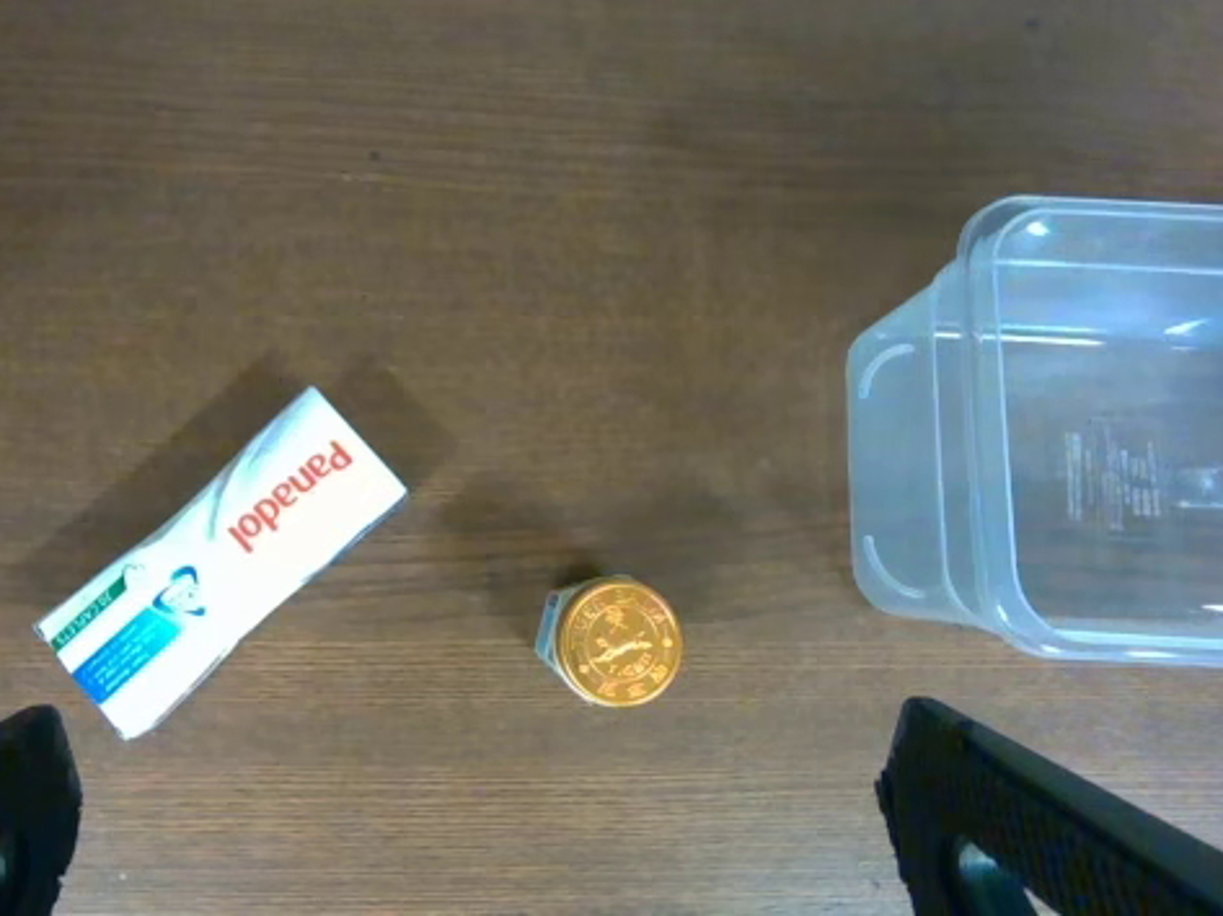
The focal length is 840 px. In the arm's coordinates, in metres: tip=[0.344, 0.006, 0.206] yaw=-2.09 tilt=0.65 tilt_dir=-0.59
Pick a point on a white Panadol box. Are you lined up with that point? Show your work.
White Panadol box: pixel (156, 619)
Where the gripper would land if lowered straight down: (453, 656)
Gap right in the image: about -0.097 m
Gap up in the image: about 0.013 m
Image right, in the arm's axes = (cos(yaw), sin(yaw)) = (cos(-2.09), sin(-2.09)) = (-0.496, -0.868)
Image up, in the arm's axes = (-sin(yaw), cos(yaw)) = (0.868, -0.496)
Move = gap right * image right + gap up * image up = -0.097 * (-0.496, -0.868) + 0.013 * (0.868, -0.496) = (0.059, 0.078) m
New position = tip + move = (0.344, 0.006) + (0.059, 0.078) = (0.403, 0.084) m
Length of the move = sqrt(0.059^2 + 0.078^2) = 0.098 m
Lined up (within 0.02 m)? 0.098 >= 0.02, so no
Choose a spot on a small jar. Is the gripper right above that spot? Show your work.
Small jar: pixel (608, 632)
Where the gripper would land if lowered straight down: (453, 656)
Gap right in the image: about 0.047 m
Gap up in the image: about 0.011 m
Image right, in the arm's axes = (cos(yaw), sin(yaw)) = (cos(-2.09), sin(-2.09)) = (-0.496, -0.868)
Image up, in the arm's axes = (-sin(yaw), cos(yaw)) = (0.868, -0.496)
Move = gap right * image right + gap up * image up = 0.047 * (-0.496, -0.868) + 0.011 * (0.868, -0.496) = (-0.014, -0.046) m
New position = tip + move = (0.344, 0.006) + (-0.014, -0.046) = (0.330, -0.040) m
Length of the move = sqrt((-0.014)^2 + (-0.046)^2) = 0.048 m
Lined up (within 0.02 m)? 0.048 >= 0.02, so no
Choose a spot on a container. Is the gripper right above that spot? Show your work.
Container: pixel (1082, 386)
Where the gripper would land if lowered straight down: (453, 656)
Gap right in the image: about 0.255 m
Gap up in the image: about 0.108 m
Image right, in the arm's axes = (cos(yaw), sin(yaw)) = (cos(-2.09), sin(-2.09)) = (-0.496, -0.868)
Image up, in the arm's axes = (-sin(yaw), cos(yaw)) = (0.868, -0.496)
Move = gap right * image right + gap up * image up = 0.255 * (-0.496, -0.868) + 0.108 * (0.868, -0.496) = (-0.033, -0.275) m
New position = tip + move = (0.344, 0.006) + (-0.033, -0.275) = (0.311, -0.269) m
Length of the move = sqrt((-0.033)^2 + (-0.275)^2) = 0.277 m
Lined up (within 0.02 m)? 0.277 >= 0.02, so no
